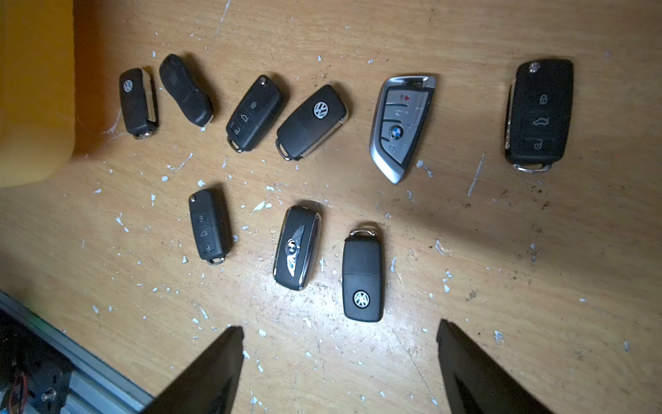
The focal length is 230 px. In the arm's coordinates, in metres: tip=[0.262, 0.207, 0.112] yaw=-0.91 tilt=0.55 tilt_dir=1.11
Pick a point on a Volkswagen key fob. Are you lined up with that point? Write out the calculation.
Volkswagen key fob: pixel (362, 279)
Where the gripper would land: (365, 278)
Gap right in the image ≈ -0.002 m
Gap up in the image ≈ -0.001 m
Image right, in the arm's axes = (cos(yaw), sin(yaw)) = (cos(-0.91), sin(-0.91)) = (0.614, -0.790)
Image up, in the arm's axes = (-sin(yaw), cos(yaw)) = (0.790, 0.614)
Move = gap right * image right + gap up * image up = -0.002 * (0.614, -0.790) + (-0.001) * (0.790, 0.614) = (-0.002, 0.001) m
Target = tip + move = (0.262, 0.207) + (-0.002, 0.001) = (0.260, 0.208) m
Length of the move = sqrt((-0.002)^2 + 0.001^2) = 0.002 m
Lined up (within 0.02 m)? 0.002 < 0.02, so yes
